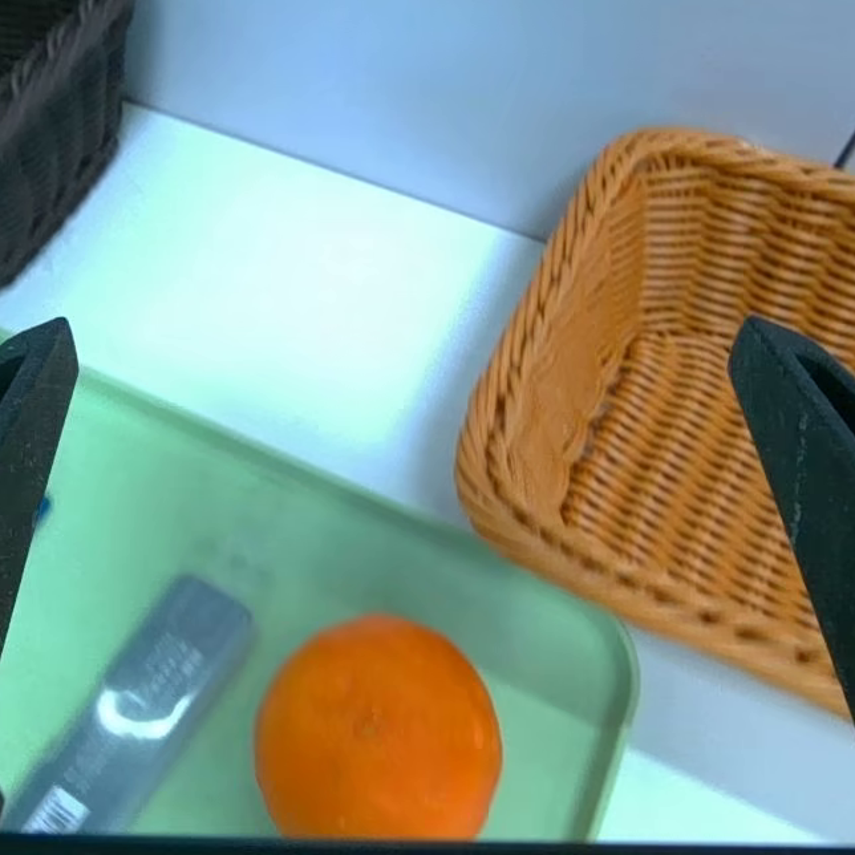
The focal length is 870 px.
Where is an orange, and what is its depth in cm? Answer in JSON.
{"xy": [375, 730], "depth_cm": 23.1}
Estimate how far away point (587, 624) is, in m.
0.315
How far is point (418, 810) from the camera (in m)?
0.224
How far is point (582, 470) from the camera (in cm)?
34.5
